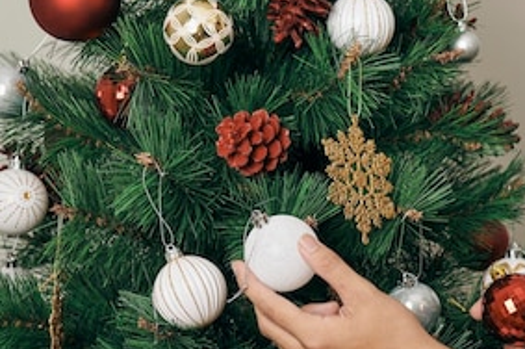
Query: Tell me the distance from the viewpoint to pixel x=318, y=13. (in metres)
Result: Close to 1.58 metres.
Query: How far away from the viewer does the striped ornament @ x=190, y=290 sit (metres)?
Result: The striped ornament @ x=190, y=290 sits about 1.48 metres away.
Query: Give the depth of the gold snowflake ornament @ x=358, y=179 relative to the camera. (in metres)
Result: 1.51 metres, roughly.
Query: Work out how far the pine cone ornament @ x=297, y=2 is from the camera's viewpoint. (in metres)
Result: The depth is 1.57 metres.
Query: Please tell me the depth of pixel x=403, y=149 as seen from the camera. (in metres)
Result: Roughly 1.63 metres.
Query: What depth does the camera see pixel x=192, y=346 at (metres)?
Result: It's about 1.52 metres away.
Query: Pixel x=290, y=335 is how far from the camera (metres)?
Result: 1.47 metres or so.
